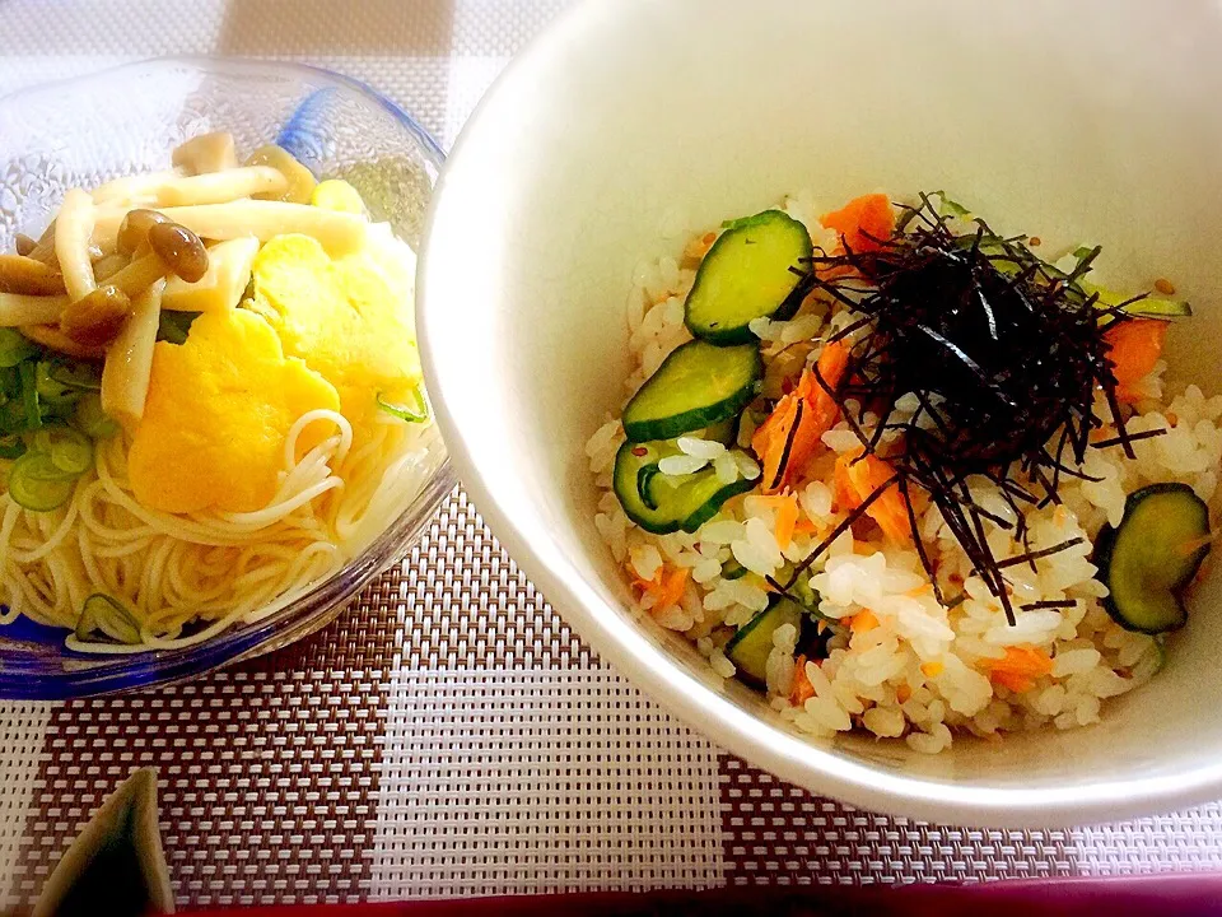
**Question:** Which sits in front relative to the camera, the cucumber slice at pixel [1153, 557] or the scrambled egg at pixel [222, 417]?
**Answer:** cucumber slice

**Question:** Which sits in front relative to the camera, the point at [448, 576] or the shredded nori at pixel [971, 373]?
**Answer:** shredded nori at pixel [971, 373]

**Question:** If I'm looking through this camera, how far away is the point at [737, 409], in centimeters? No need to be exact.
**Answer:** 23

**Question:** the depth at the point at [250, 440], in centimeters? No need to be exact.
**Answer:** 26

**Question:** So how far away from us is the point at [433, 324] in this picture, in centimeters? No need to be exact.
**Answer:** 20

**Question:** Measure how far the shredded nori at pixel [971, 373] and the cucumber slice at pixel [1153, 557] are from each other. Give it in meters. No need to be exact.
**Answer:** 0.04

